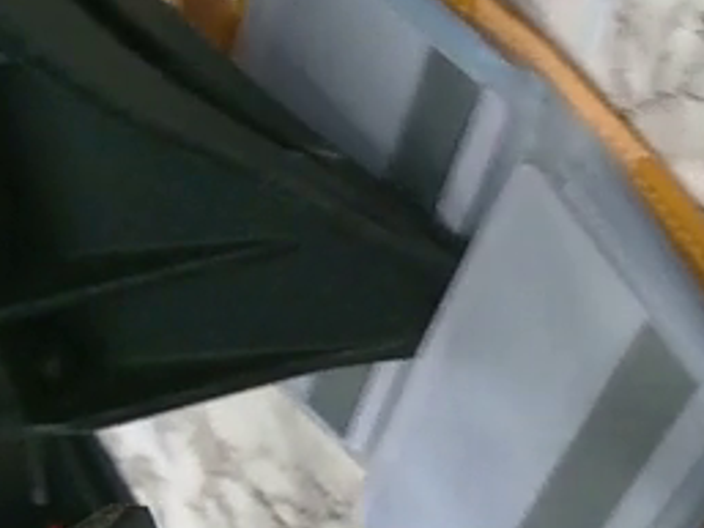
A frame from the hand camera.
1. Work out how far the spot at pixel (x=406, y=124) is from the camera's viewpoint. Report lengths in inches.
I'd estimate 8.1 in.
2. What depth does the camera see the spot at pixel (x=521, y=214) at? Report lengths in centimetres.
18.0 cm, roughly.
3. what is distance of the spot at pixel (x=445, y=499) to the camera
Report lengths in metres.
About 0.201 m from the camera.
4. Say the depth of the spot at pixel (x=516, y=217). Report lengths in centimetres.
Approximately 18.2 cm.
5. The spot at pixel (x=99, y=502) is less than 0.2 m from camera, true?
no
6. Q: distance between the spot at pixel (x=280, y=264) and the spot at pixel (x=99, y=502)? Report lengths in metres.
I get 0.284 m.
